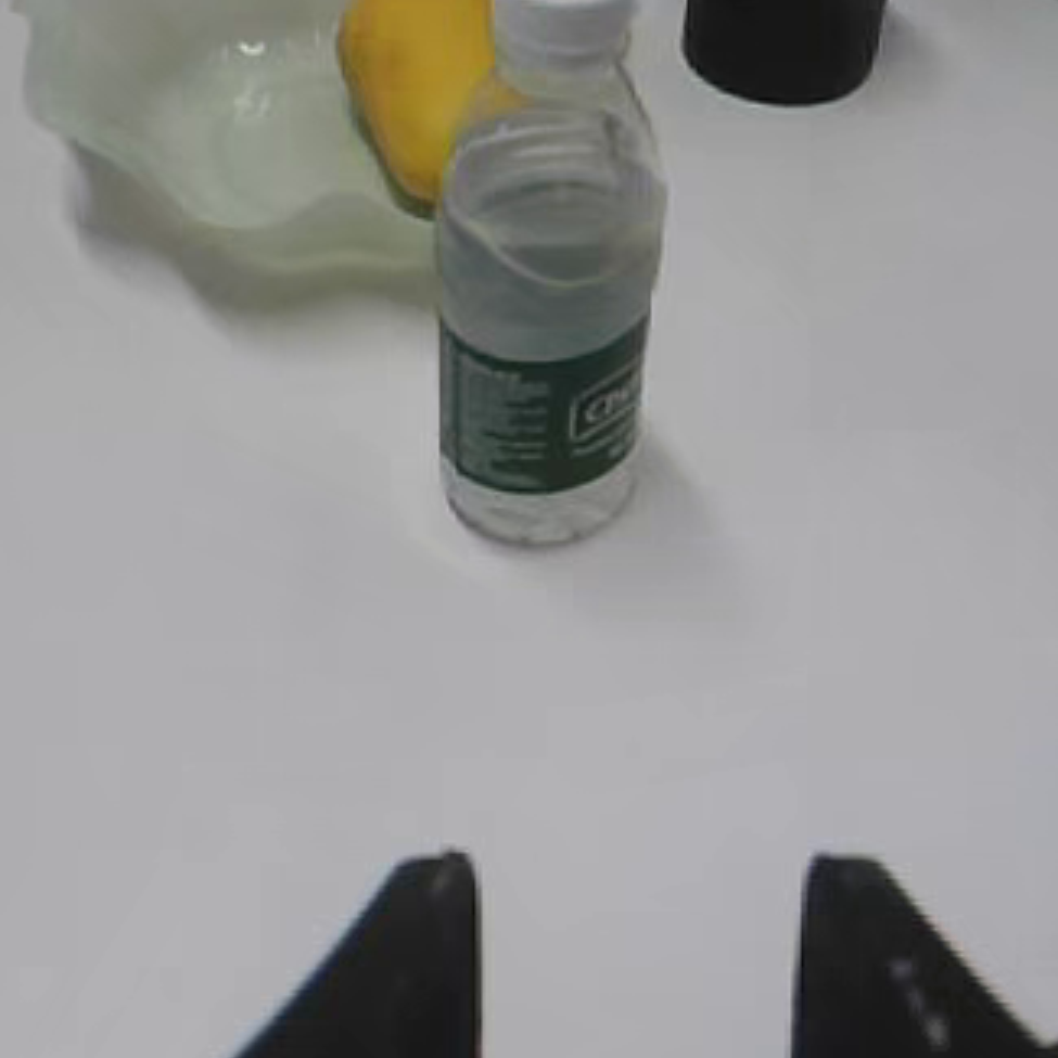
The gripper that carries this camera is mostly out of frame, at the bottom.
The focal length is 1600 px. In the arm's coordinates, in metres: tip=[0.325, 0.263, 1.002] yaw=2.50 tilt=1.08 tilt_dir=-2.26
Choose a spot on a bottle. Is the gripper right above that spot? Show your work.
Bottle: at (545, 314)
Where the gripper would land: below the image
Error right in the image ≈ -0.006 m
Error up in the image ≈ 0.247 m
Image right, in the arm's axes = (cos(yaw), sin(yaw)) = (cos(2.50), sin(2.50)) = (-0.801, 0.598)
Image up, in the arm's axes = (-sin(yaw), cos(yaw)) = (-0.598, -0.801)
Move = error right · image right + error up · image up = -0.006 · (-0.801, 0.598) + 0.247 · (-0.598, -0.801) = (-0.143, -0.201) m
New position = tip + move = (0.325, 0.263) + (-0.143, -0.201) = (0.182, 0.062) m
Length of the move = √((-0.143)² + (-0.201)²) = 0.247 m
Lined up (within 0.02 m)? 0.247 ≥ 0.02, so no
